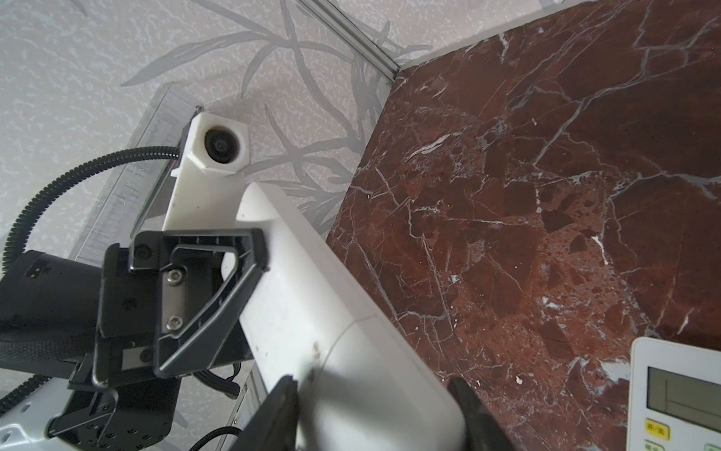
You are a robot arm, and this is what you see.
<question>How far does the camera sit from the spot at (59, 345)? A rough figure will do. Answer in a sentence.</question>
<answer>It's 19 cm away.</answer>
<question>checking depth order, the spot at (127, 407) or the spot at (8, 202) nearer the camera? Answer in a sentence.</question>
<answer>The nearer one is the spot at (127, 407).</answer>
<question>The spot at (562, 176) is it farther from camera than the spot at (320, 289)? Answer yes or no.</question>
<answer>yes</answer>
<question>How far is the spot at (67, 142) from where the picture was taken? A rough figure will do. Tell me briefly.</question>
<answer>About 53 cm.</answer>
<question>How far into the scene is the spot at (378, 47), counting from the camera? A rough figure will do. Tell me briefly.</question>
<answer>Close to 72 cm.</answer>
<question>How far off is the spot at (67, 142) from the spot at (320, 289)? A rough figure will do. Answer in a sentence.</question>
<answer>I get 67 cm.</answer>
